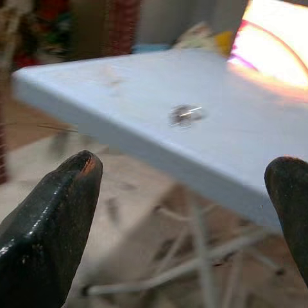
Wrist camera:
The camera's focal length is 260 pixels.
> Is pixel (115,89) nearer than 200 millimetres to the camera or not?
No.
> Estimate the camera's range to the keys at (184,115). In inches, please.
15.0 inches.
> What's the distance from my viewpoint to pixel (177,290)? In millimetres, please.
884 millimetres.
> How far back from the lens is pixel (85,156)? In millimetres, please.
91 millimetres.
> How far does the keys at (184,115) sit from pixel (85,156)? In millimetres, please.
304 millimetres.
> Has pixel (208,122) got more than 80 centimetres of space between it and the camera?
No.
